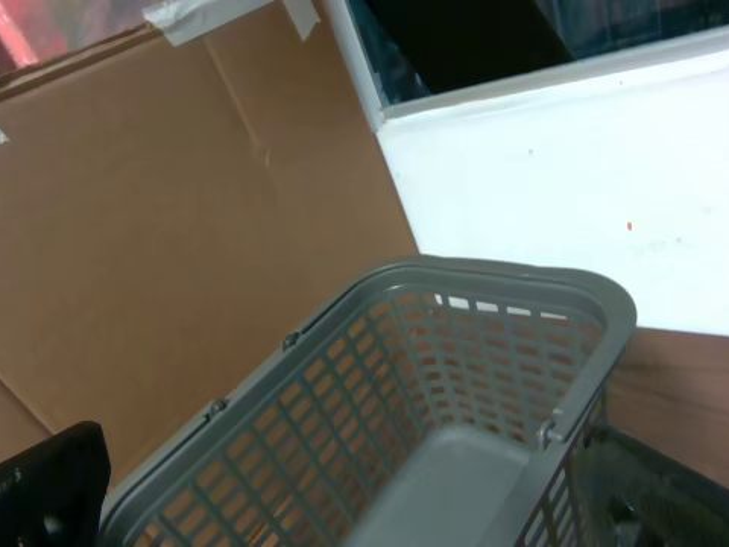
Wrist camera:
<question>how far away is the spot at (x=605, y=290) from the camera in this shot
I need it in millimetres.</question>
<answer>~401 millimetres</answer>
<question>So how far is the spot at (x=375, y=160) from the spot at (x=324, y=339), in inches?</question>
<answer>~14.9 inches</answer>
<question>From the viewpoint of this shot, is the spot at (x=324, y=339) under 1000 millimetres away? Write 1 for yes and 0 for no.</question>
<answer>1</answer>
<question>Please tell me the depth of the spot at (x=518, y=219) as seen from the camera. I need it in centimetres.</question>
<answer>~74.8 centimetres</answer>
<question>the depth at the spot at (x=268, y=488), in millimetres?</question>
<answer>~486 millimetres</answer>
